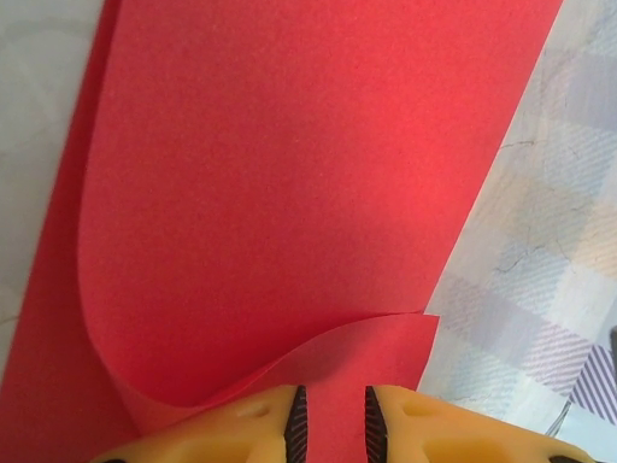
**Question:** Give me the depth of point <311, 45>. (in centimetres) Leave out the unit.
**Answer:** 6.8

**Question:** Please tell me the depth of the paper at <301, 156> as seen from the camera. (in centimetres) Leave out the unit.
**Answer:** 7.5

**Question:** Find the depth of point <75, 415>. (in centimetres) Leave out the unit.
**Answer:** 6.3

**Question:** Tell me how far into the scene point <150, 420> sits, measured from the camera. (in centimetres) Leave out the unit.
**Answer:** 7.2

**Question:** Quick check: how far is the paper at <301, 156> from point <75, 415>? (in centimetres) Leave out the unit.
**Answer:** 4.8

